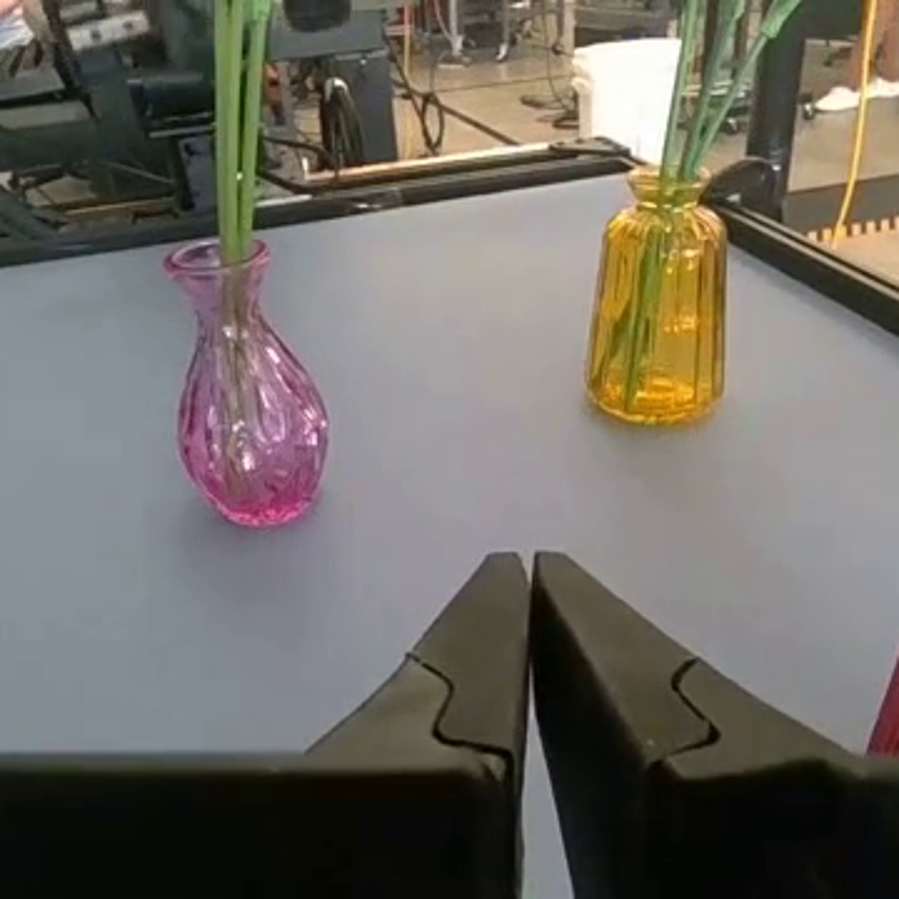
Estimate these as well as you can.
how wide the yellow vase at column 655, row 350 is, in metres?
Approximately 0.056 metres.
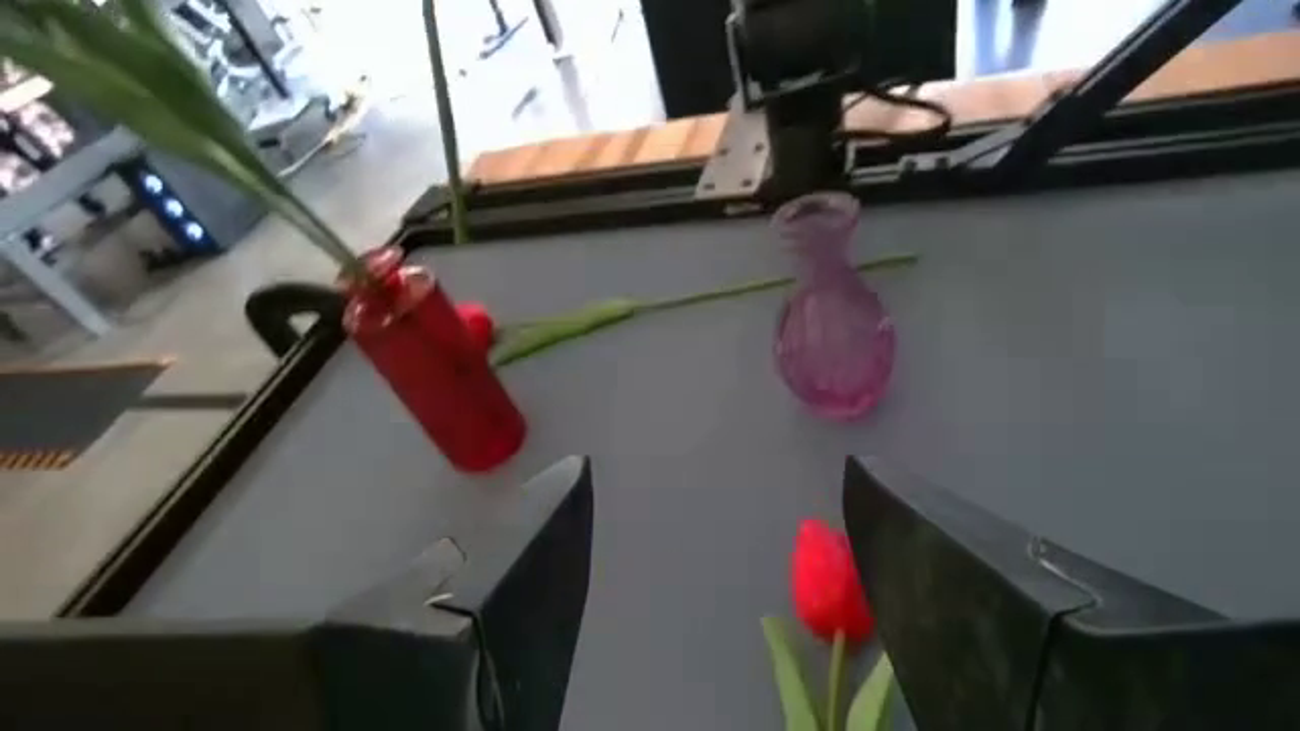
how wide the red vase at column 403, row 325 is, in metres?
Approximately 0.047 metres.
